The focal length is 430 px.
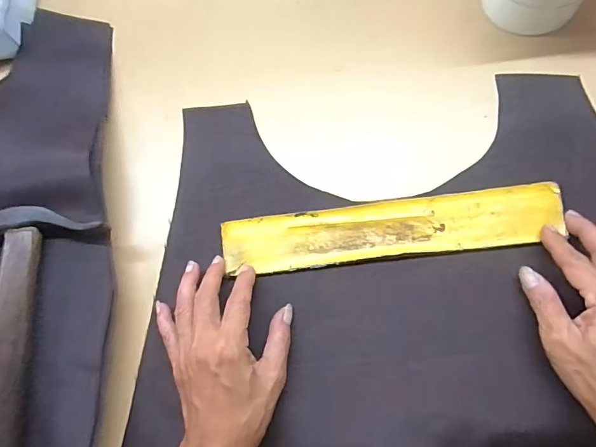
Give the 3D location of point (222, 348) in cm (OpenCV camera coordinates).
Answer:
(-5.0, 8.3, 28.5)

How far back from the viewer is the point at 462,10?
1.342ft

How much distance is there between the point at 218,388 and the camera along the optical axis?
0.28m

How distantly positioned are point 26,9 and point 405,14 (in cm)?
37.7

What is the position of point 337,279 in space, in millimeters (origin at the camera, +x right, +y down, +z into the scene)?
(31, 44, 341)

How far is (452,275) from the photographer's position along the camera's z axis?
33.3 centimetres

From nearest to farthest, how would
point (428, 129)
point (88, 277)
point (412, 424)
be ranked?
1. point (412, 424)
2. point (88, 277)
3. point (428, 129)

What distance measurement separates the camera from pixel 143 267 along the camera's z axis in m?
0.35

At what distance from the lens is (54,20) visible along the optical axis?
0.43 meters

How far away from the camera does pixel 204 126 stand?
39.2cm

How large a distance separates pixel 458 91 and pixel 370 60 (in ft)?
0.29

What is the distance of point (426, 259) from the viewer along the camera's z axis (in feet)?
1.11

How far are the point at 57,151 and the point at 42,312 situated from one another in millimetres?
129

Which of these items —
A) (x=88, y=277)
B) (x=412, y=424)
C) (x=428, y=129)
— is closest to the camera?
(x=412, y=424)

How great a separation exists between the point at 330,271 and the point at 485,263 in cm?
12.0

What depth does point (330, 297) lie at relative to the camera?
1.107 feet

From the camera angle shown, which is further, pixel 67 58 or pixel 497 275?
pixel 67 58

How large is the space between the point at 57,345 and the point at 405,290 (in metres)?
0.26

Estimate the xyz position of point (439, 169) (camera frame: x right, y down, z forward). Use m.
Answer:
(0.120, -0.046, 0.364)

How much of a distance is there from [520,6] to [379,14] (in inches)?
5.01

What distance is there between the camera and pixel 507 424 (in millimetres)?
294

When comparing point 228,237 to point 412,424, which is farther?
point 228,237
